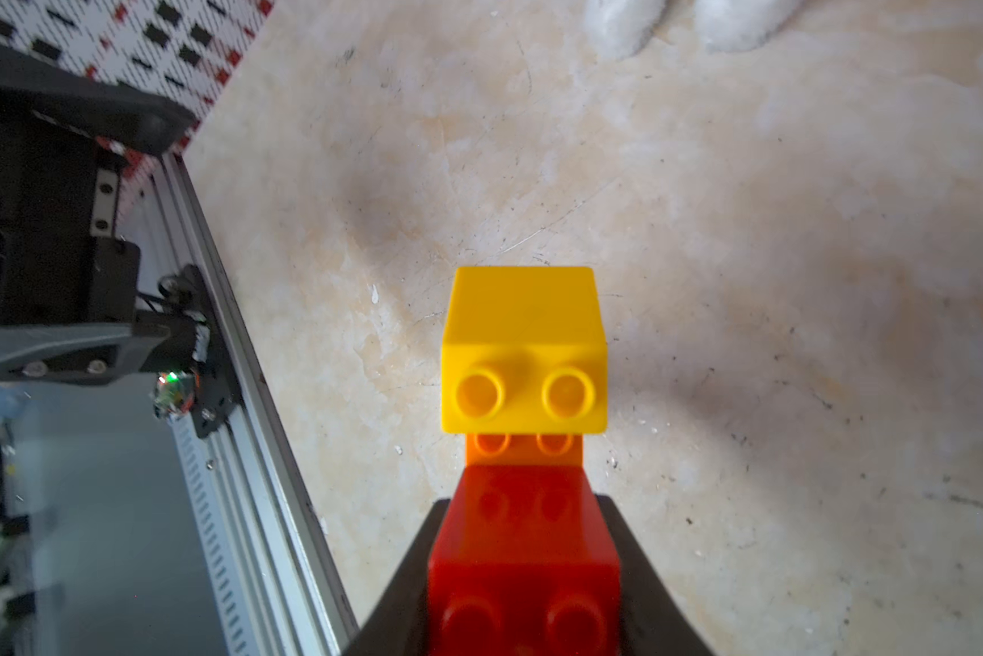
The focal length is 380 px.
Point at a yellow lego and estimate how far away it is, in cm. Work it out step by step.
Position in the image: (524, 335)
Opposite edges: (523, 267), (523, 433)
Size in pixels = 433 - 267 = 166 px
True size ~ 3.6 cm
Distance = focal length * true size / size in pixels = 380 * 3.6 / 166 = 8.2 cm
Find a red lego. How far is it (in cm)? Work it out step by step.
Position in the image: (524, 563)
Opposite edges: (428, 562), (619, 562)
Size in pixels = 619 - 428 = 191 px
True size ~ 3.1 cm
Distance = focal length * true size / size in pixels = 380 * 3.1 / 191 = 6.2 cm
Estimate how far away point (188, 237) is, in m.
0.511
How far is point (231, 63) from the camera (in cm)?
54.5
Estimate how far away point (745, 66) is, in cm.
23.4
